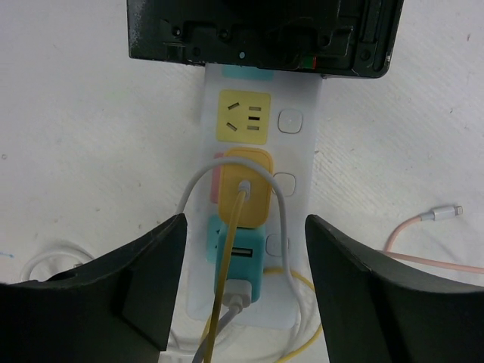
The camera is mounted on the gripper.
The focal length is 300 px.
left/right shift for the yellow outlet at pixel (244, 111)	Left: 0.1 cm.
the yellow outlet at pixel (244, 111) along-axis offset from fingertips	8.0 cm.
Euclidean distance to the teal plug at pixel (249, 243) from fingertips	1.8 cm.
